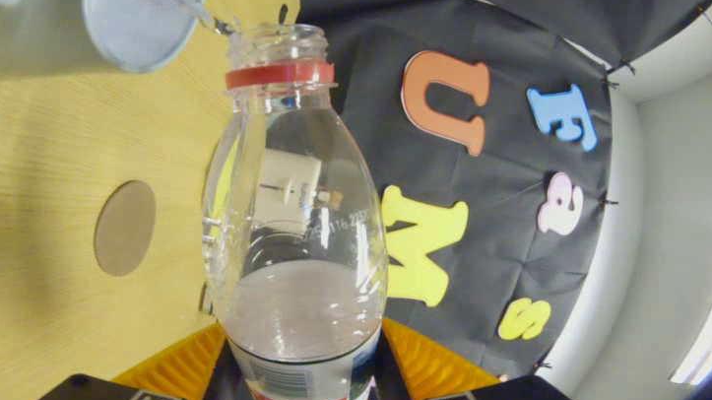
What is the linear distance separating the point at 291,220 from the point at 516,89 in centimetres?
118.4

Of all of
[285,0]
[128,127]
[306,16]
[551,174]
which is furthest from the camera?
[551,174]

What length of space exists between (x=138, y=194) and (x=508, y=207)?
103.0cm

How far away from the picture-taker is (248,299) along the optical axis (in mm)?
87

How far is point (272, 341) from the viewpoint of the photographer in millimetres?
88

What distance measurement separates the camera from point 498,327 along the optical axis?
102.8 centimetres

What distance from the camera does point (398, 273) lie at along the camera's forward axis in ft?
2.92

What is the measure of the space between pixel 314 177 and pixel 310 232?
0.054 ft

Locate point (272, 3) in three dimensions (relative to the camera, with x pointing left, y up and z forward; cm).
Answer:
(15.2, 46.3, 52.9)

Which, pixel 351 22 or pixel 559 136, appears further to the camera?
pixel 559 136

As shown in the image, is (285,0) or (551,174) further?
(551,174)

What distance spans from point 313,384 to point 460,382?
0.163ft

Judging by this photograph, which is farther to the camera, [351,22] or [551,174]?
[551,174]

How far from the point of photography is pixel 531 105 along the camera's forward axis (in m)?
1.02

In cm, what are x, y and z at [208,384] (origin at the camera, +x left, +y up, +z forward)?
(4.3, -6.7, 7.8)

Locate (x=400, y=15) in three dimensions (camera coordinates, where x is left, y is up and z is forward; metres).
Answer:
(-0.165, 0.660, 0.856)

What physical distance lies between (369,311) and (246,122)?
7.6 cm

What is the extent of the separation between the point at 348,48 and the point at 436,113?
334 millimetres

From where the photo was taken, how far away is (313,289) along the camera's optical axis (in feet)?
0.29

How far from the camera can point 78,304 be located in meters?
0.19

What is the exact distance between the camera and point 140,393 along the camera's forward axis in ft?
0.19

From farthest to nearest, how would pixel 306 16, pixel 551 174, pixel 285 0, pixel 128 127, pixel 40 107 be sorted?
1. pixel 551 174
2. pixel 306 16
3. pixel 285 0
4. pixel 128 127
5. pixel 40 107

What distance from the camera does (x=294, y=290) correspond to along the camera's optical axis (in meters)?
0.09
